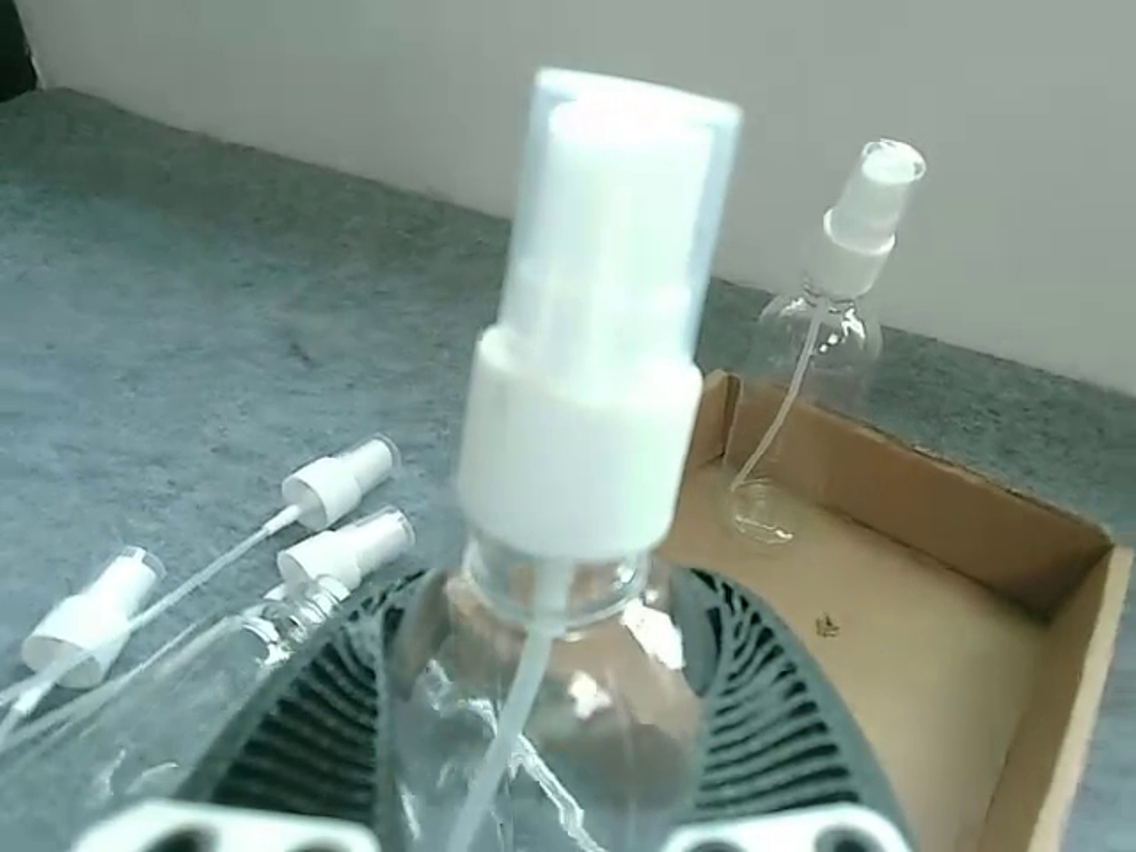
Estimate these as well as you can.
Jaw opening for the spray top fitted at [854, 247] in m? A rough figure will do. Tell me briefly.
0.02 metres wide.

Tell which is farther away: the spray top fitted at [854, 247] or the cardboard box at [955, 602]. Answer in a sentence.
The cardboard box is the farther one.

At what distance from the camera does the bottle at [819, 338] appear in m? A rough figure will do. Tell me briefly.
0.25 metres from the camera.

What's the length of the vector from the cardboard box at [955, 602] to the bottle at [819, 338] in m? A rough figure will do. Answer in a sentence.
I get 0.11 metres.

